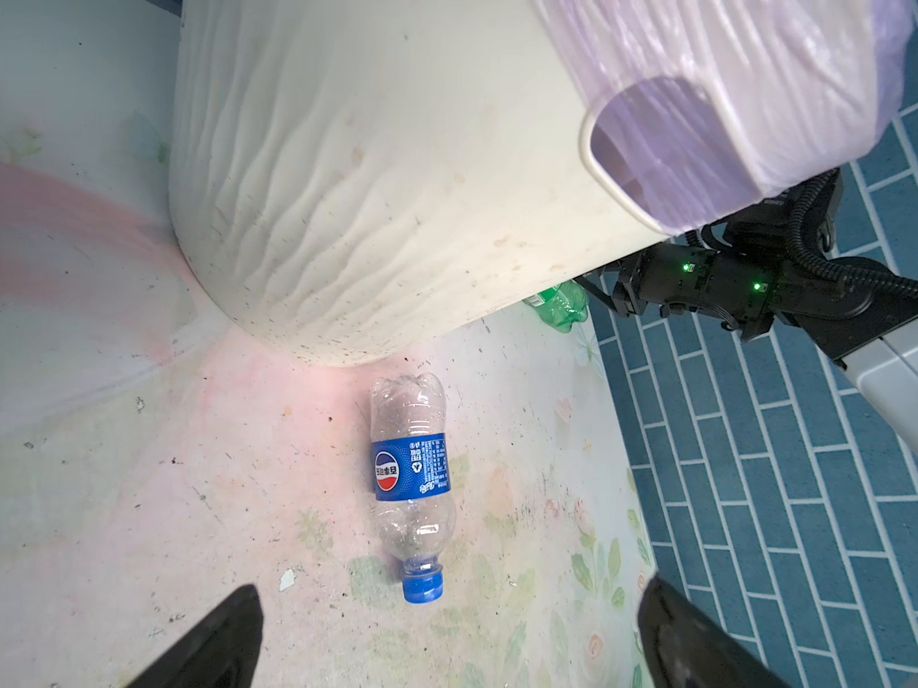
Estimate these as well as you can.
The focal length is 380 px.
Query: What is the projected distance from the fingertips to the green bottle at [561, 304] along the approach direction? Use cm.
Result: Roughly 42.0 centimetres.
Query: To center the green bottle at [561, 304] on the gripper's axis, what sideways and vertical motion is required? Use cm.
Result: 15.1 centimetres right / 5.9 centimetres down.
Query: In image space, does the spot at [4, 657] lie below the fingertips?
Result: Yes.
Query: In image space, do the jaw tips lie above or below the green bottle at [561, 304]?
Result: Below.
